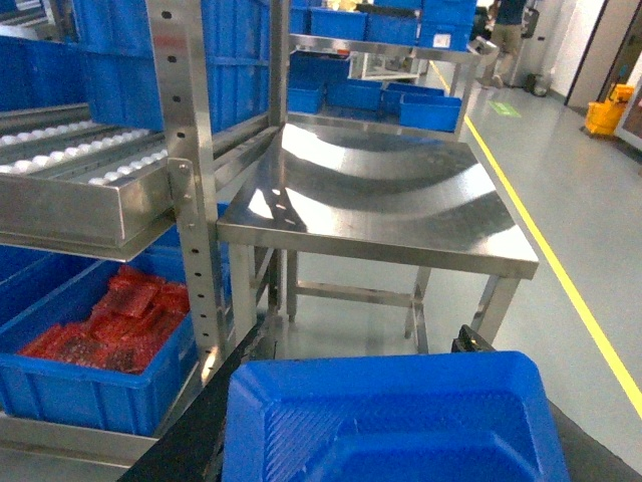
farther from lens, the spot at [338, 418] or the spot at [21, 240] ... the spot at [21, 240]
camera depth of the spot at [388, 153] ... 1.060 m
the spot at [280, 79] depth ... 1.118 m
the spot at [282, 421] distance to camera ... 0.062 m
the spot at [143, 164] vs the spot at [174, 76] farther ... the spot at [143, 164]
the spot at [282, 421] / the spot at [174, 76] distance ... 0.562 m
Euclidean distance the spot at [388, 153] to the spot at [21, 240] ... 0.807 m
